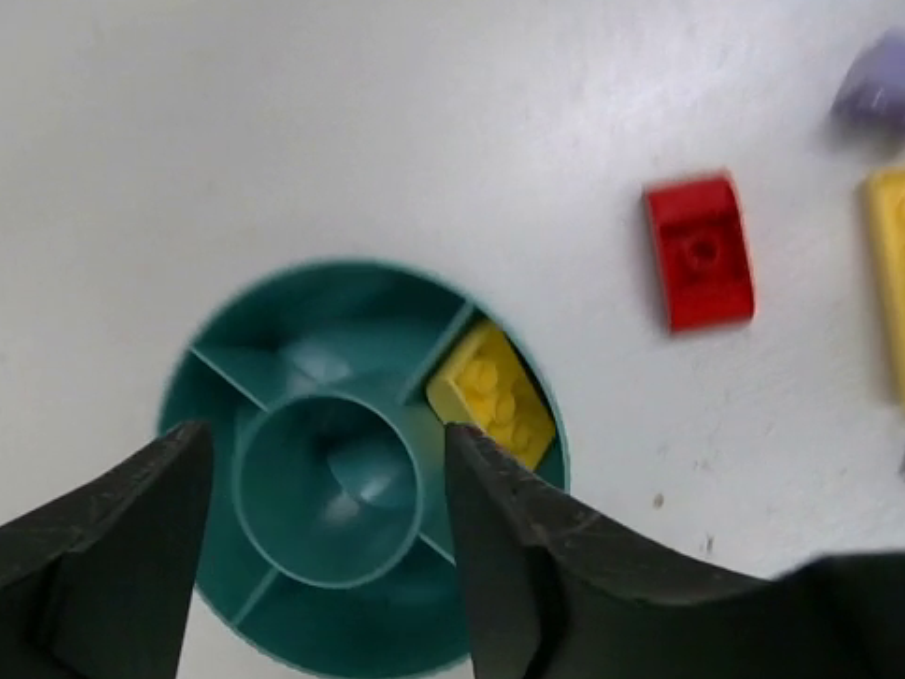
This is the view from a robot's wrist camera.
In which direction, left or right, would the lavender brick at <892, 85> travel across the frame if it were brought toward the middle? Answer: left
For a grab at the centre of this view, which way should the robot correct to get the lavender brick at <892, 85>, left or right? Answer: right
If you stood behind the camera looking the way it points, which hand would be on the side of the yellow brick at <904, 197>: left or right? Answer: right
